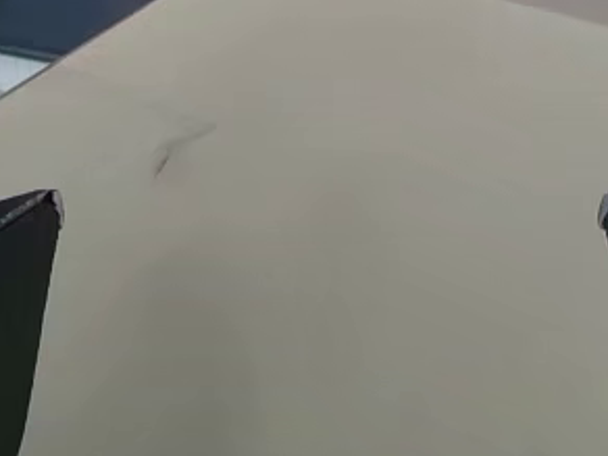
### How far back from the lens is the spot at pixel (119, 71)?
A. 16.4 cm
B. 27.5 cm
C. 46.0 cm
B

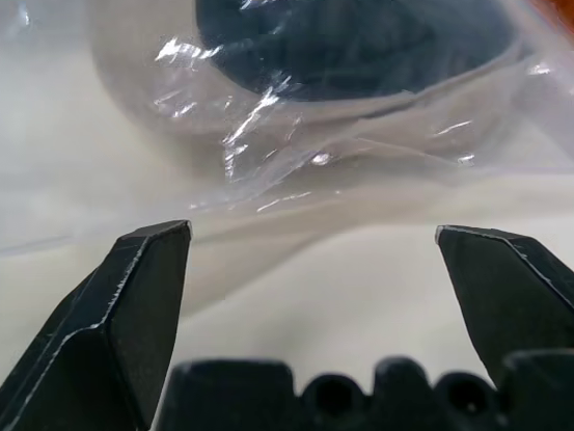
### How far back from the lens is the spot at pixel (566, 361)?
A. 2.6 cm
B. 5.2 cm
B

